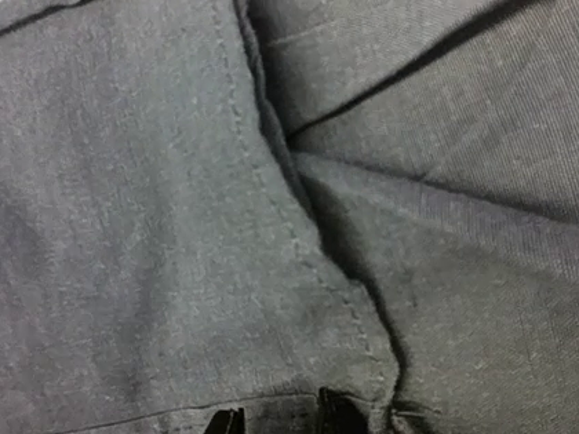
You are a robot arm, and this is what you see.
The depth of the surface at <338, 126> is 94 mm.
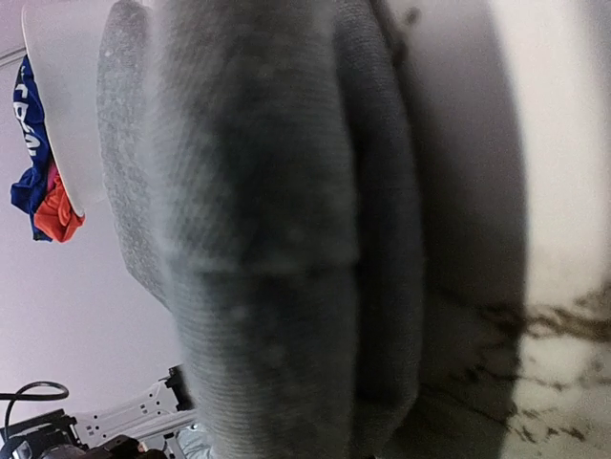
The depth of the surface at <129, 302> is 700 mm.
